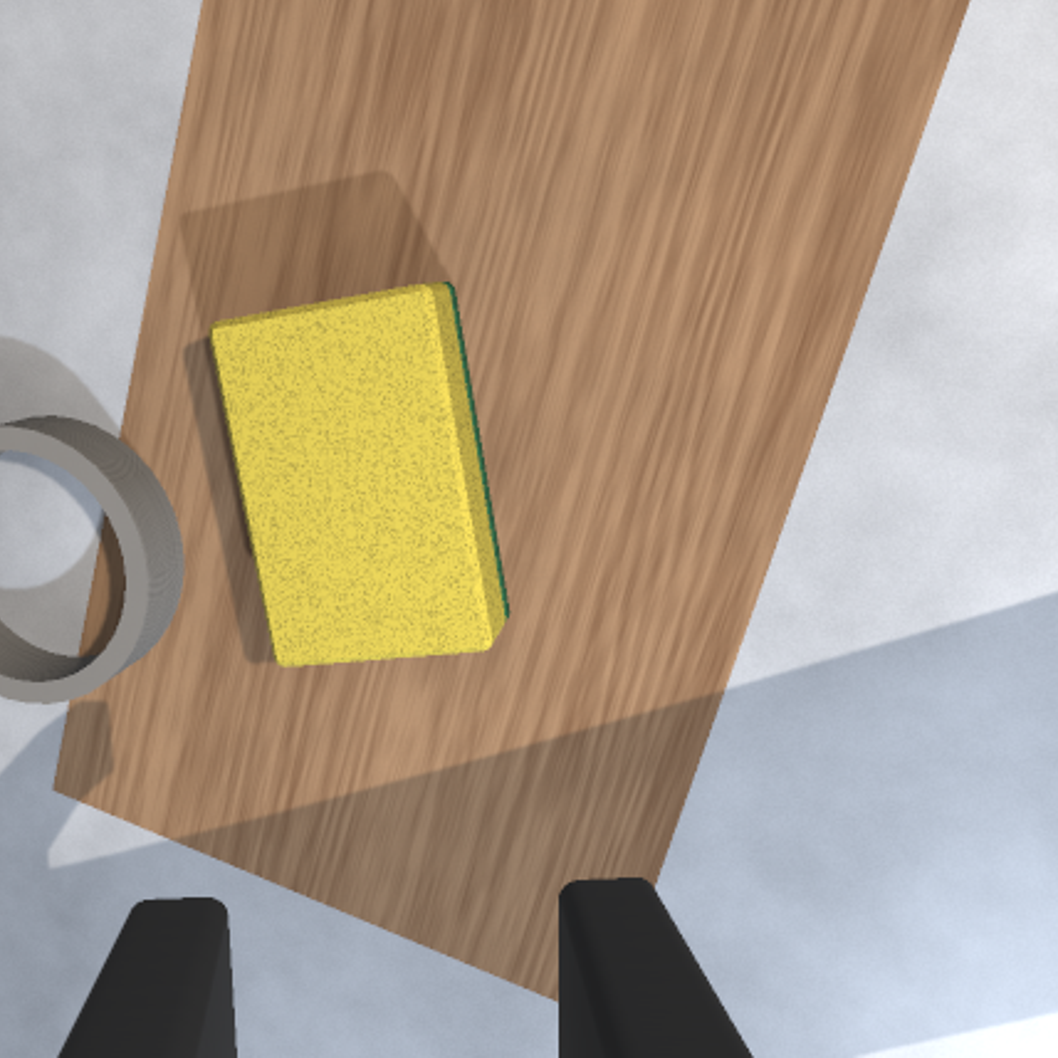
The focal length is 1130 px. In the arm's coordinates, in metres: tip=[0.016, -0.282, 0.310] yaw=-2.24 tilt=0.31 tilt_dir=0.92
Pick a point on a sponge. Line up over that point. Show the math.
Sponge: at (364, 475)
Where the gripper would land: (631, 484)
Gap right in the image ≈ -0.071 m
Gap up in the image ≈ 0.005 m
Image right, in the arm's axes = (cos(yaw), sin(yaw)) = (cos(-2.24), sin(-2.24)) = (-0.620, -0.784)
Image up, in the arm's axes = (-sin(yaw), cos(yaw)) = (0.784, -0.620)
Move = gap right * image right + gap up * image up = -0.071 * (-0.620, -0.784) + 0.005 * (0.784, -0.620) = (0.048, 0.053) m
Goal = tip + move = (0.016, -0.282) + (0.048, 0.053) = (0.064, -0.229) m
Distance to move = sqrt(0.048^2 + 0.053^2) = 0.072 m
Lined up to begin with (within 0.02 m)? 0.072 >= 0.02, so no
